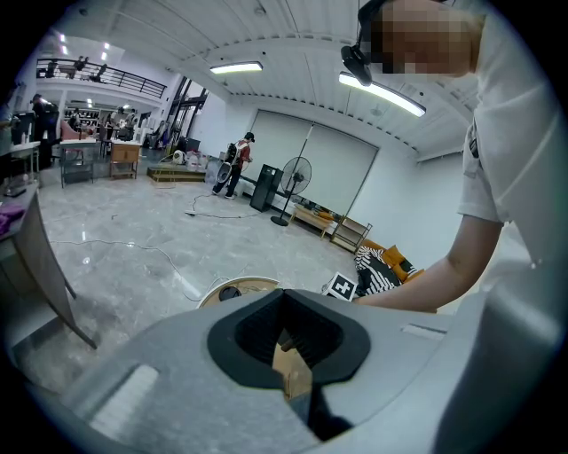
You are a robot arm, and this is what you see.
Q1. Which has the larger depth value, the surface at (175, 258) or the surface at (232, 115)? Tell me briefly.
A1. The more distant is the surface at (232, 115).

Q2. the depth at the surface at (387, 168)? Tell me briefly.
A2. That's 257 centimeters.

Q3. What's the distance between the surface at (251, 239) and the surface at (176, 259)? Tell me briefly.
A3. Around 102 centimeters, point to point.

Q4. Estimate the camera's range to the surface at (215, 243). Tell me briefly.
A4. 150 centimeters.

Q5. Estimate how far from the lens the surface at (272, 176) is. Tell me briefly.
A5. I'd say 283 centimeters.

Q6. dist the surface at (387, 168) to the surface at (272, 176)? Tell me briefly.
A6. It's about 273 centimeters.

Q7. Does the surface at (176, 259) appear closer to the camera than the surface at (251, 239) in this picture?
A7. Yep

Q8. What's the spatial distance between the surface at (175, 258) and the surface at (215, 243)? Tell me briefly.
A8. Roughly 50 centimeters in a straight line.

